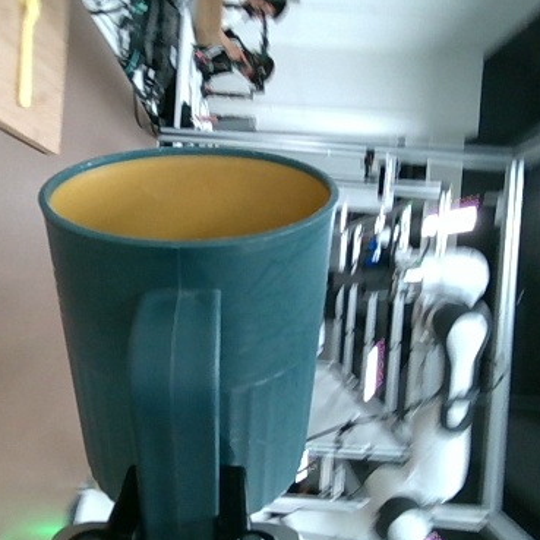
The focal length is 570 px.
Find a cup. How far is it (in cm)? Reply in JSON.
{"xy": [192, 253], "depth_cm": 11.5}
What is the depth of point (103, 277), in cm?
12.3
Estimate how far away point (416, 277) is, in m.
0.976
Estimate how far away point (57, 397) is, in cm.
99.8
